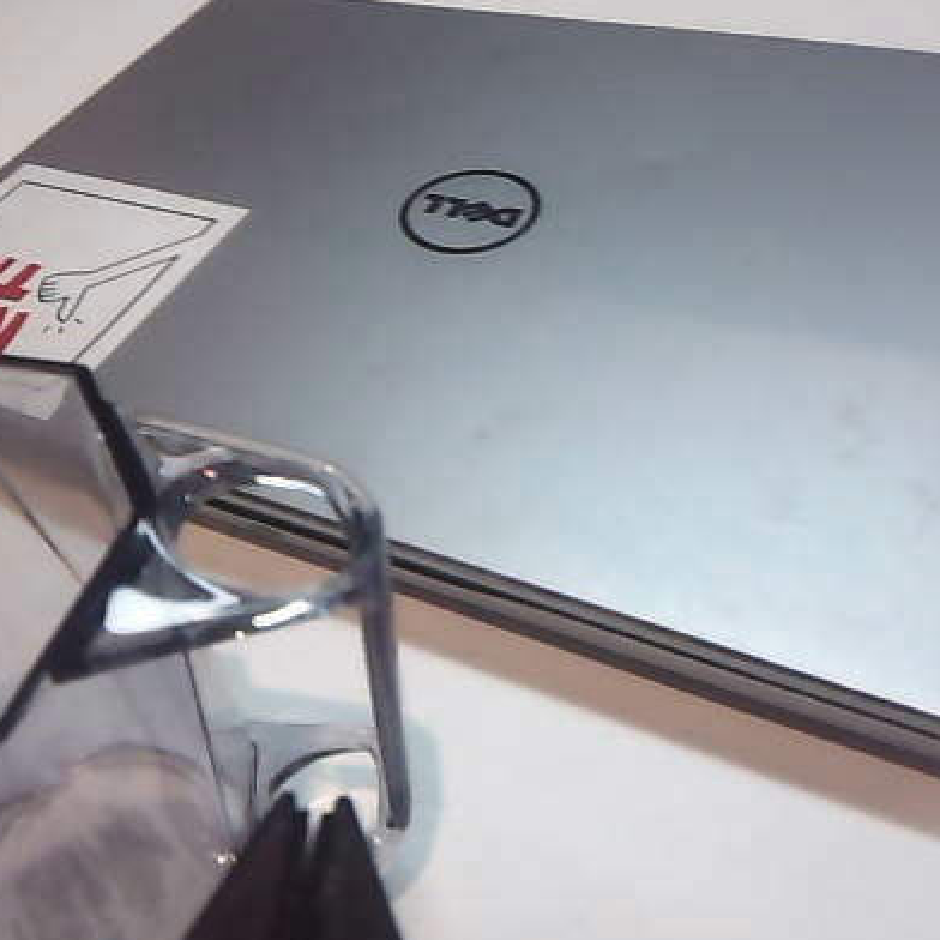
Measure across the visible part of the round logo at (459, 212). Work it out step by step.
Physical size ≈ 3.9 cm
Edge pixels: (401, 212), (538, 212)
Size in the image = 538 - 401 = 137 px
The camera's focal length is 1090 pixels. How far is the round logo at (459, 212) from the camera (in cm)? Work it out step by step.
Distance from the camera = focal length × physical size / size in the image = 1090 × 3.9 / 137 = 31.0 cm
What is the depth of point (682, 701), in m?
0.218
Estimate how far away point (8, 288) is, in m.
0.313
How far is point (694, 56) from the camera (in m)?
0.353
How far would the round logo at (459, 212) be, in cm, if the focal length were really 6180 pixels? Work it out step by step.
Distance from the camera = focal length × physical size / size in the image = 6180 × 3.9 / 137 = 175.9 cm
